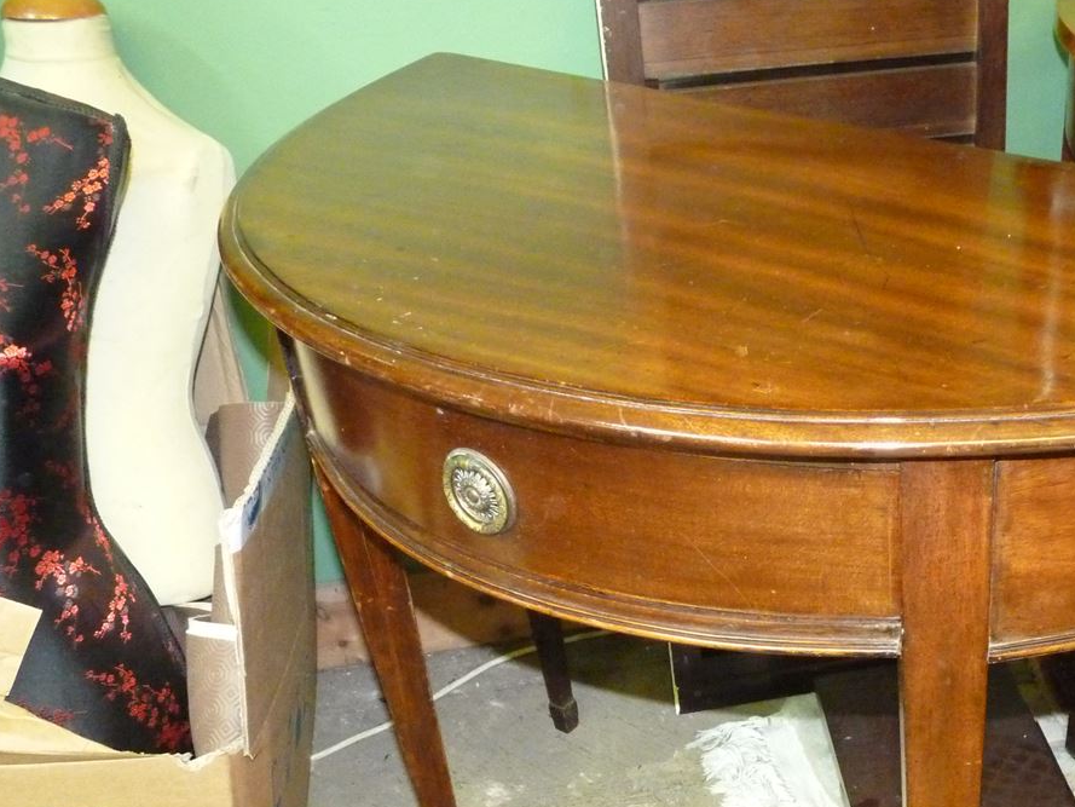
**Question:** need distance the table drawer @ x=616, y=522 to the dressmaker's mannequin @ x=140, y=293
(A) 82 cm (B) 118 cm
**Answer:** A

